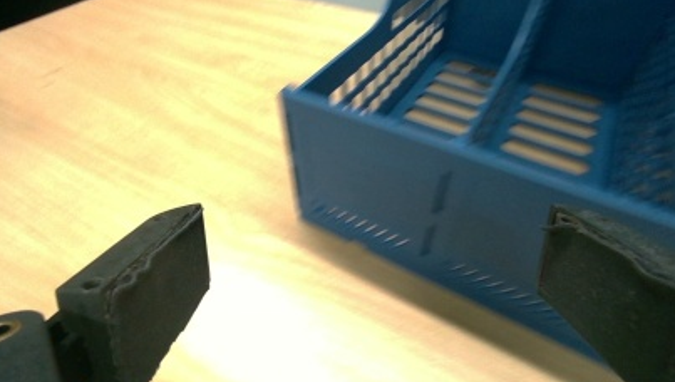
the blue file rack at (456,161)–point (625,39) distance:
263 mm
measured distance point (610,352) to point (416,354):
121 mm
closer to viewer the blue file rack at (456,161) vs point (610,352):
point (610,352)
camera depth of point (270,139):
295 mm
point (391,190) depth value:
174 mm
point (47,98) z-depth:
347 mm
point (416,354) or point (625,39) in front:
point (416,354)
